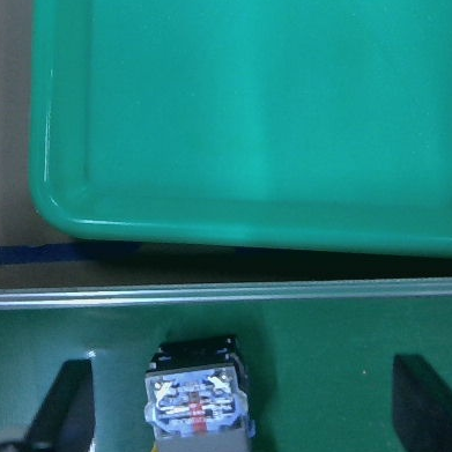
| estimated depth of the green tray seen at column 332, row 75 | 0.27 m |
| the green tray seen at column 332, row 75 left/right of gripper | right |
| the green tray seen at column 332, row 75 vertical alignment error from the gripper's centerline, hand camera | 0.10 m up |
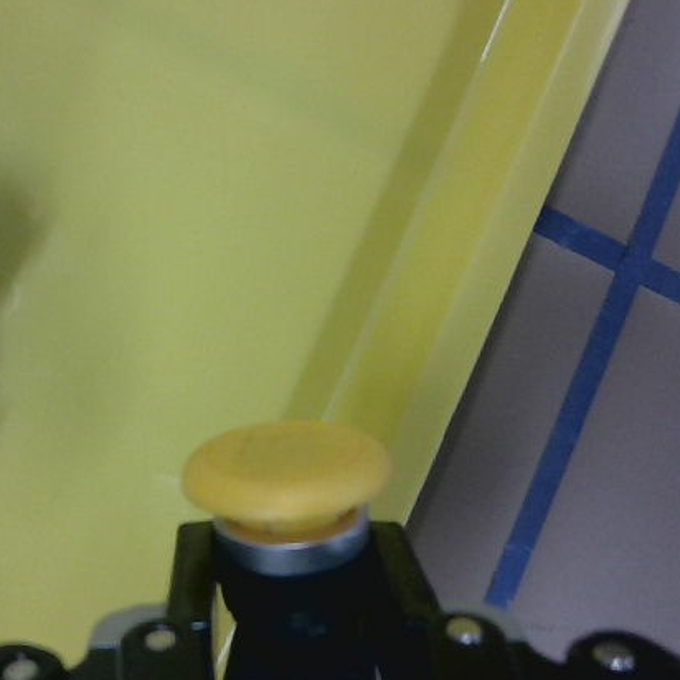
| estimated depth of the yellow button seen at column 283, row 479 | 0.15 m |
| the yellow button seen at column 283, row 479 vertical alignment error from the gripper's centerline, hand camera | 0.02 m up |
